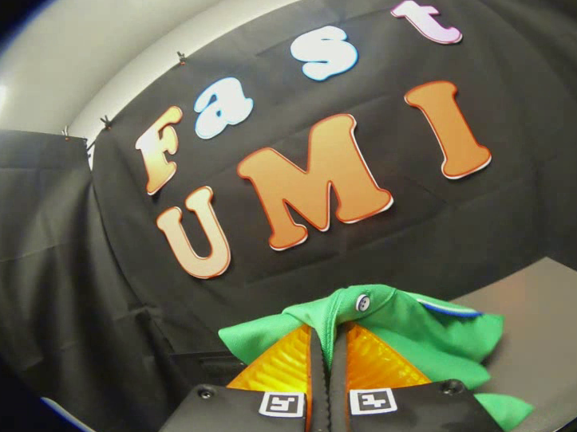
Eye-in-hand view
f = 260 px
* **measured depth of the spot at pixel (164, 103) (m):** 1.036
* **the spot at pixel (536, 241) z distance from camera (m):** 0.477
* **the spot at pixel (215, 33) depth (from camera) (m):** 1.011
* **measured depth of the spot at pixel (337, 368) (m):** 0.089
* **viewer distance to the spot at pixel (348, 140) (m):** 0.684
